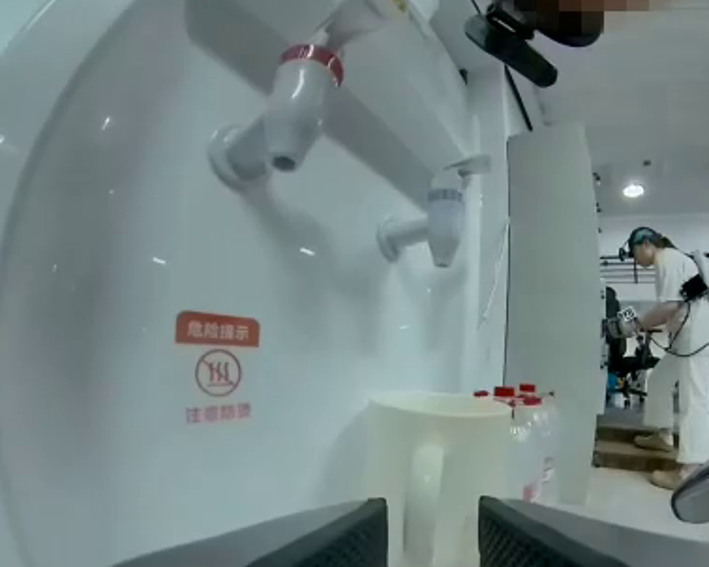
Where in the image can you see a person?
(681, 344)

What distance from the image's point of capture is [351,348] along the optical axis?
0.16 m

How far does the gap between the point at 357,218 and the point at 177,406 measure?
0.13 metres

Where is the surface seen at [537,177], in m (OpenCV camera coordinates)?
(0.900, -0.604, 1.283)

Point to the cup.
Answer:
[437,485]

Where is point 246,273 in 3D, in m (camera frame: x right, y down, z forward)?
(-0.045, -0.005, 0.122)

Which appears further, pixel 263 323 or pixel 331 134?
pixel 331 134

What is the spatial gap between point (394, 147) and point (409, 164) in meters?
0.02

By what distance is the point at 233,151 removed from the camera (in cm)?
12.0

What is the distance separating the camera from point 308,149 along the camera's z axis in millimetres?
96

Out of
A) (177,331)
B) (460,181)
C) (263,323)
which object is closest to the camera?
(177,331)

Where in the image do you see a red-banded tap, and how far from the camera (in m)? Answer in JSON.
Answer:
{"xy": [289, 107], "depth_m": 0.090}

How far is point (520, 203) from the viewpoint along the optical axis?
1.31 meters

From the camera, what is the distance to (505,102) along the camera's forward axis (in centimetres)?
156.9

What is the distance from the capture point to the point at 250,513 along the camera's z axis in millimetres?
98

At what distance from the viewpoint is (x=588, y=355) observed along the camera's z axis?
88.6 centimetres

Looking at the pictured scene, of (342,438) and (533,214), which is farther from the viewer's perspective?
(533,214)

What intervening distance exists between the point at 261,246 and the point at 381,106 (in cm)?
12.6

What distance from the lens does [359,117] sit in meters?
0.18

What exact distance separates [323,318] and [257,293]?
0.121 feet
